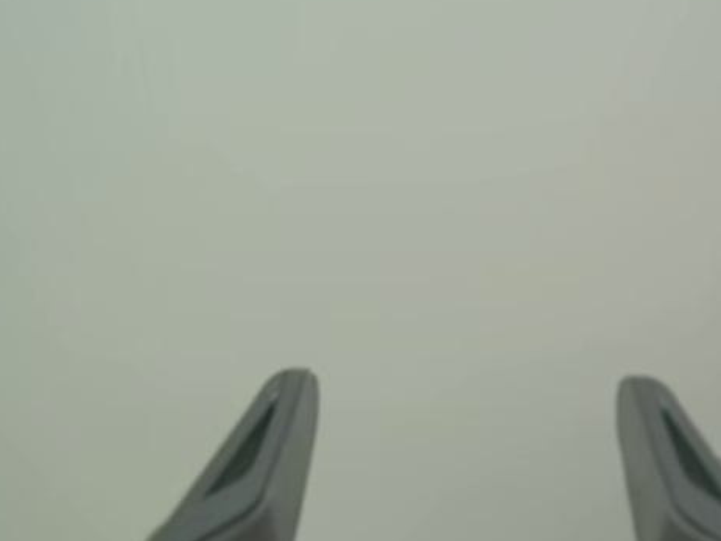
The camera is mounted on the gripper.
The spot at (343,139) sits 67 cm from the camera.
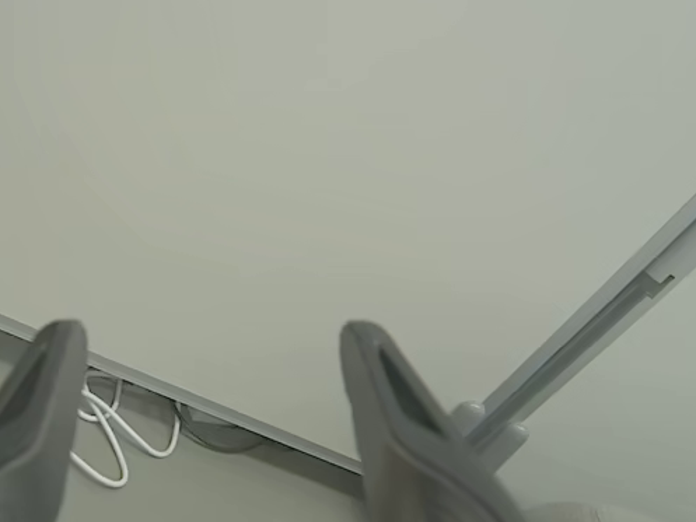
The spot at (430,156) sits 74 cm from the camera.
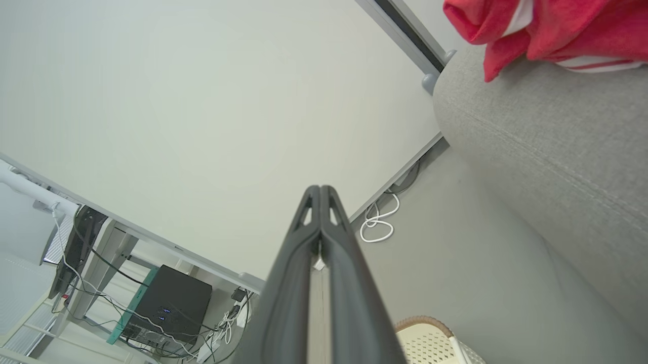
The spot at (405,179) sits 89 cm from the camera.
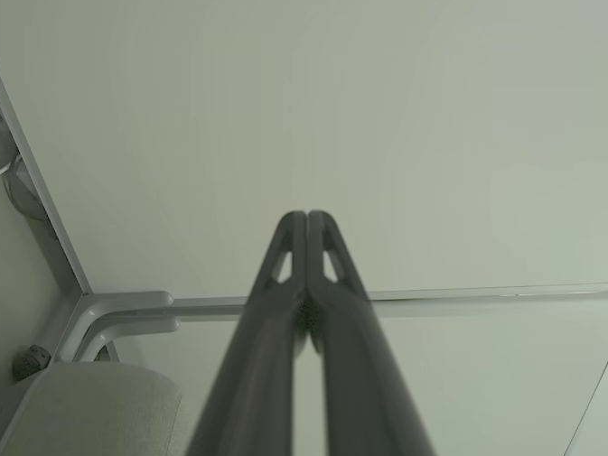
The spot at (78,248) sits 88 cm from the camera.
